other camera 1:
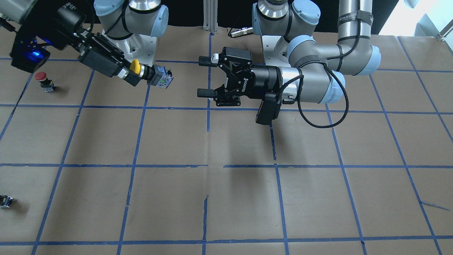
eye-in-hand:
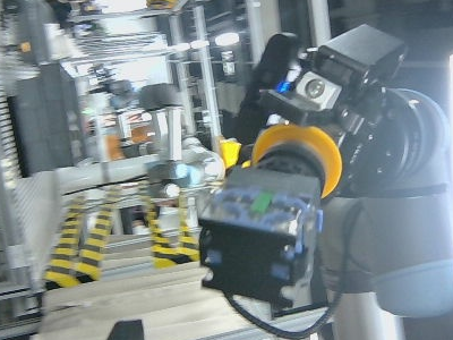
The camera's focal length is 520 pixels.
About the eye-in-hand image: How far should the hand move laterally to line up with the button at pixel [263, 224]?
0.012 m to the left
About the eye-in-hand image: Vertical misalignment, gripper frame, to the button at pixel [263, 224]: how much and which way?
0.011 m up
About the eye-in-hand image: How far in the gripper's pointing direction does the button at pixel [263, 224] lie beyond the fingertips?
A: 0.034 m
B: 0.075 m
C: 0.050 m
B: 0.075 m
